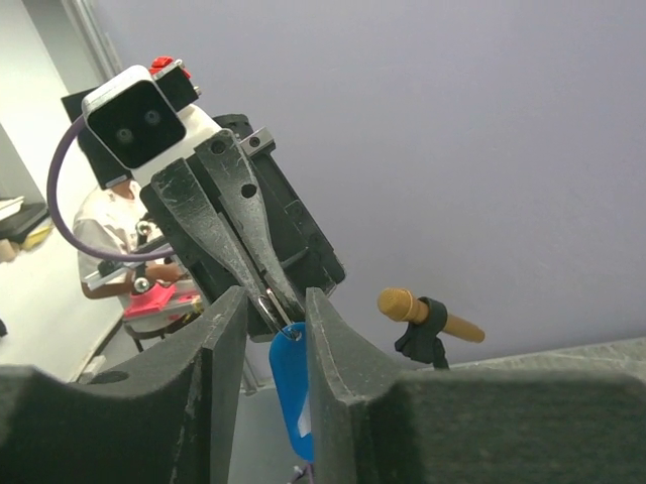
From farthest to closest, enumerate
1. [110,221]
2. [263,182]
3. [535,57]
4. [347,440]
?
[110,221], [535,57], [263,182], [347,440]

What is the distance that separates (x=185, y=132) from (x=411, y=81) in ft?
1.862

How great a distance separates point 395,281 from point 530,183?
300 millimetres

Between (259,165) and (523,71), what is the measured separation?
24.50 inches

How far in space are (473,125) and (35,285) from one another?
2826mm

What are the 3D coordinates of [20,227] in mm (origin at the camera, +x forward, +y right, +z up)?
(2603, -1903, 92)

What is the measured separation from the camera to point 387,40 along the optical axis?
2.313 ft

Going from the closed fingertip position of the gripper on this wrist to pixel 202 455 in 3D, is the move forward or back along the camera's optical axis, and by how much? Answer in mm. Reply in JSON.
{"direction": "back", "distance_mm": 71}

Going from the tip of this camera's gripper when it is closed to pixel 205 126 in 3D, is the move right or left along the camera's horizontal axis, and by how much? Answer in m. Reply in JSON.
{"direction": "left", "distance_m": 0.053}

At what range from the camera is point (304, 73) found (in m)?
0.734

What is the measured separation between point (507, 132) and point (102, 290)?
1295 millimetres

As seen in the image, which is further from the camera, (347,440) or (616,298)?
(616,298)

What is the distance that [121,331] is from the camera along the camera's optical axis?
3.197 metres

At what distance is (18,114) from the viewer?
2735mm

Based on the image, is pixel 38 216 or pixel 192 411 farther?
pixel 38 216

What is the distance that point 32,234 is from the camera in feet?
8.761

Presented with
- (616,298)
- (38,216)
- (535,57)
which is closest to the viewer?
(535,57)

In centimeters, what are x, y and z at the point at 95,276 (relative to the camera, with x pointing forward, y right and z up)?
(105.9, -57.3, -8.8)

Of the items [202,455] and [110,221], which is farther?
[110,221]

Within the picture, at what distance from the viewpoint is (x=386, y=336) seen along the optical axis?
0.948 metres

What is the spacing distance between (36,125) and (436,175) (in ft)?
10.099

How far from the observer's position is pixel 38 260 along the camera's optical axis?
8.803ft

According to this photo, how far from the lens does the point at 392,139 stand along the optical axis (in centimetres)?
77.0

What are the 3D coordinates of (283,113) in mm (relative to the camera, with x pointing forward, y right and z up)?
(765, -72, 226)

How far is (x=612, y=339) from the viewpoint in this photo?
89.5cm

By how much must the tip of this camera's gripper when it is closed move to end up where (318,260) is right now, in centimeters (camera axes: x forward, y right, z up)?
(8.3, 1.4, 0.8)

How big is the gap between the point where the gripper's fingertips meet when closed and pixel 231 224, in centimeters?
6.6
